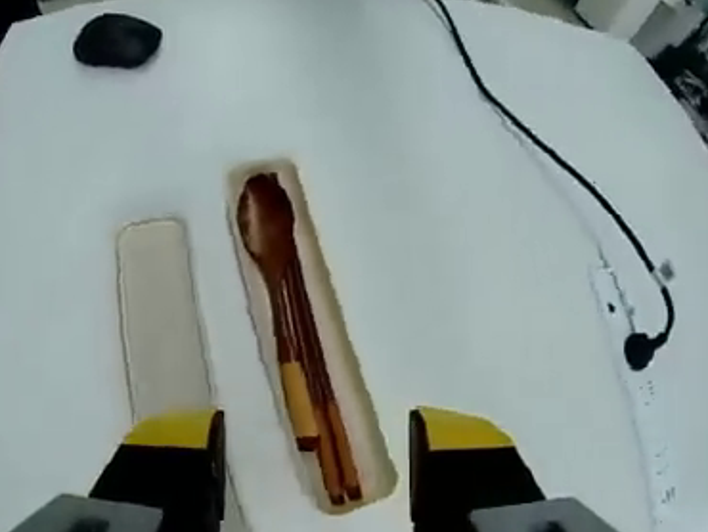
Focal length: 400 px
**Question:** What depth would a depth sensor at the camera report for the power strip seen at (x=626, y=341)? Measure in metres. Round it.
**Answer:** 0.32 m

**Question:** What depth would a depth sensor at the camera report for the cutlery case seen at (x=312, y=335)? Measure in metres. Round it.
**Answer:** 0.25 m

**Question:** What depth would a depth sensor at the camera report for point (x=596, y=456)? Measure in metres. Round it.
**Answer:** 0.27 m

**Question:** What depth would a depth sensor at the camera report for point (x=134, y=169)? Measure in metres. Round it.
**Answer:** 0.27 m

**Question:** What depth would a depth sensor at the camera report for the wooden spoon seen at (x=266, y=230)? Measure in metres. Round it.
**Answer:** 0.26 m

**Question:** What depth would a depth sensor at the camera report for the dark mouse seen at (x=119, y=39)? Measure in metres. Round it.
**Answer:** 0.30 m

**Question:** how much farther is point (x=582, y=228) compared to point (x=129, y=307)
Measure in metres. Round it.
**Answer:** 0.13 m

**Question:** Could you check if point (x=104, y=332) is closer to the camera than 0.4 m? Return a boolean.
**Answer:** true

